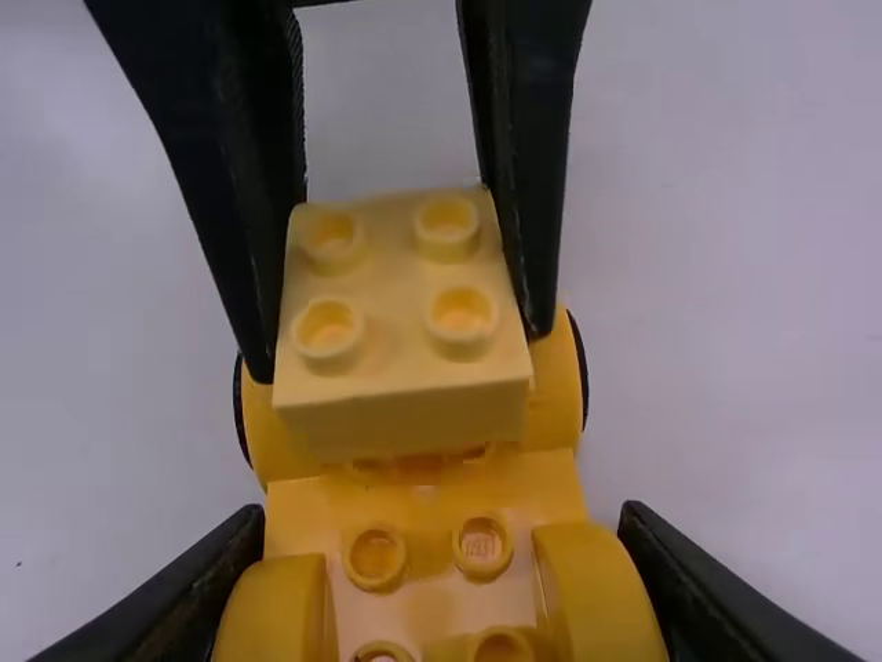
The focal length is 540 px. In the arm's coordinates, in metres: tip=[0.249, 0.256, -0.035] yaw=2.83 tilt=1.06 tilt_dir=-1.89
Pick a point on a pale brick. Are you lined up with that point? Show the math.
Pale brick: pixel (401, 379)
Going straight down, the gripper lands at: (446, 535)
Gap right in the image ≈ -0.006 m
Gap up in the image ≈ 0.010 m
Image right, in the arm's axes = (cos(yaw), sin(yaw)) = (cos(2.83), sin(2.83)) = (-0.952, 0.307)
Image up, in the arm's axes = (-sin(yaw), cos(yaw)) = (-0.307, -0.952)
Move = gap right × image right + gap up × image up = -0.006 × (-0.952, 0.307) + 0.010 × (-0.307, -0.952) = (0.003, -0.011) m
New position = tip + move = (0.249, 0.256) + (0.003, -0.011) = (0.252, 0.245) m
Length of the move = √(0.003² + (-0.011)²) = 0.011 m
Lined up (within 0.02 m)? 0.011 < 0.02, so yes
